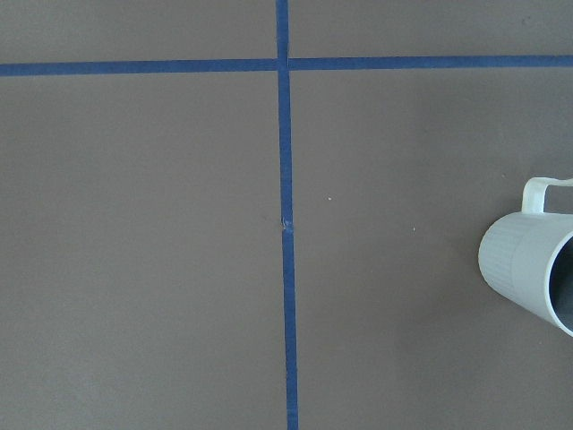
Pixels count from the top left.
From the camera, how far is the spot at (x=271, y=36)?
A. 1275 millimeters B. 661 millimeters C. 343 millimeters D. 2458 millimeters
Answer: C
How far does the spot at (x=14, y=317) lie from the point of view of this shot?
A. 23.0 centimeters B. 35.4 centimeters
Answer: B
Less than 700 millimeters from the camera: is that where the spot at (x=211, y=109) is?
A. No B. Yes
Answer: B
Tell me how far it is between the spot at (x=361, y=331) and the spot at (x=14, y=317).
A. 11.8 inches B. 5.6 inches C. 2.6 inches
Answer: A
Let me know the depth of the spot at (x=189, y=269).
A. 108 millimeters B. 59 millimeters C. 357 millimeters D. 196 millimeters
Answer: C
